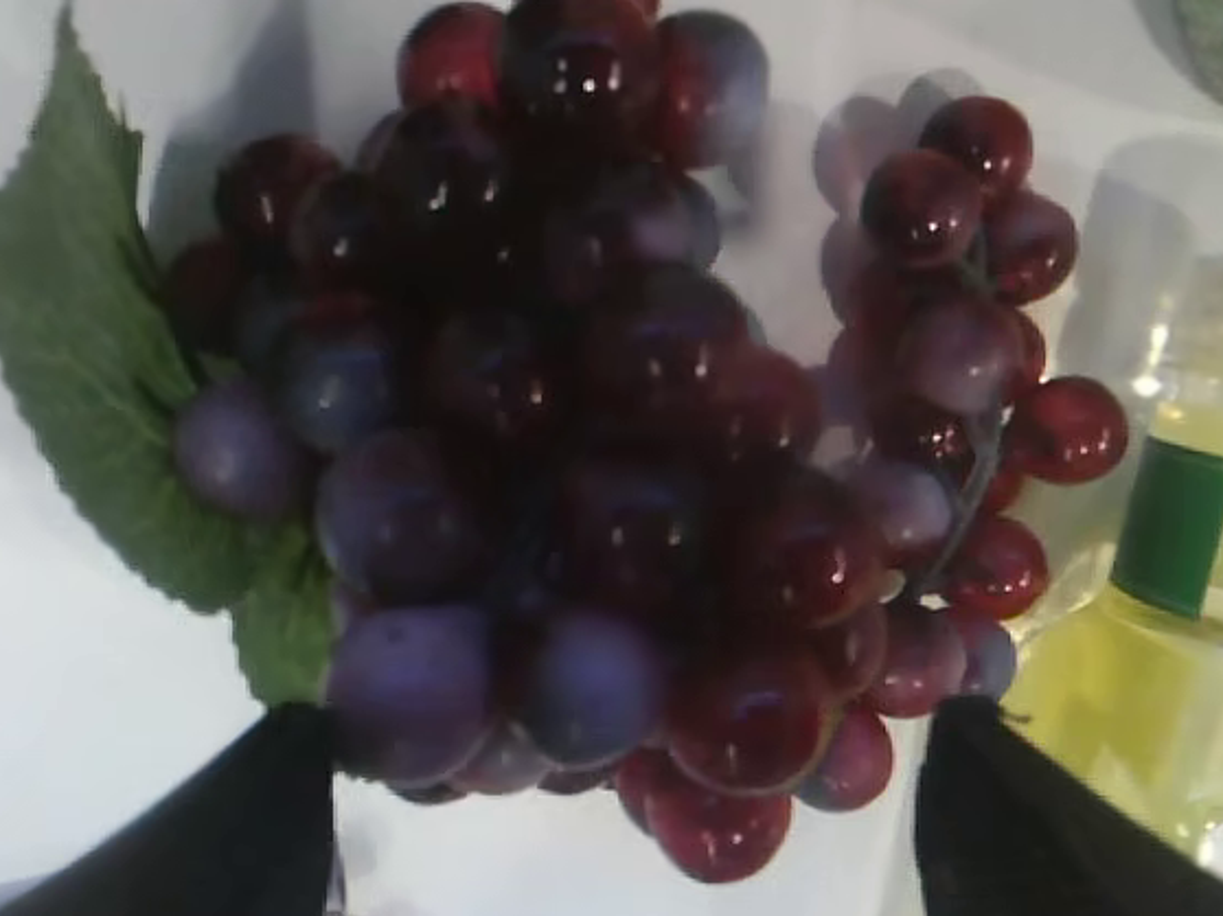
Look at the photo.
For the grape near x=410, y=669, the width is 16mm.
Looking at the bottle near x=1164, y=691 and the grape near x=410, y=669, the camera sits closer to the grape.
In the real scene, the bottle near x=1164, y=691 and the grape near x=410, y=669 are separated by 130mm, point to point.
